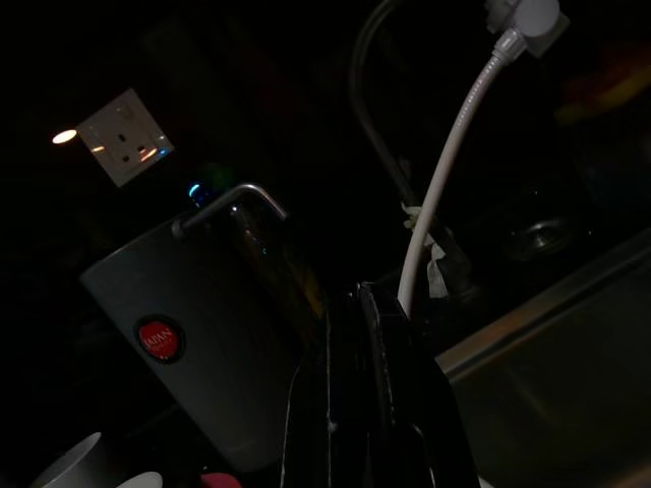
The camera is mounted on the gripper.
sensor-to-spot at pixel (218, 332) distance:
14.4in
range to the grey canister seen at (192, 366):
14.1in
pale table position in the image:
Not in view
